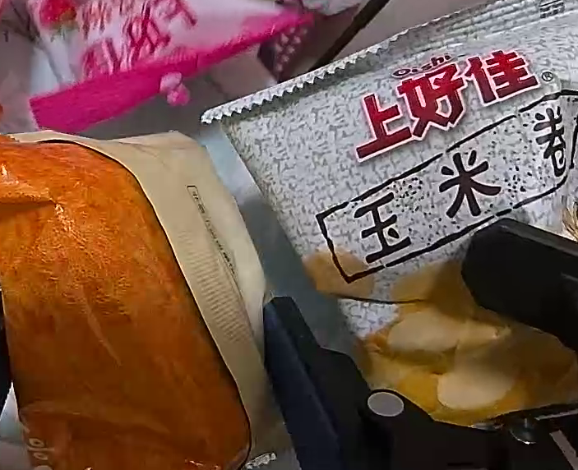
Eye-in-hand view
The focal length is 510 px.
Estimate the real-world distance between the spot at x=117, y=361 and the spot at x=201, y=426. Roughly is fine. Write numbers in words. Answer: Two centimetres
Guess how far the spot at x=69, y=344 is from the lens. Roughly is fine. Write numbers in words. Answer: Nine centimetres
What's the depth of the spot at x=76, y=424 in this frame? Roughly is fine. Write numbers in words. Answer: Nine centimetres
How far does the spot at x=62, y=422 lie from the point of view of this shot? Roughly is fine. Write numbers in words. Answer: Nine centimetres
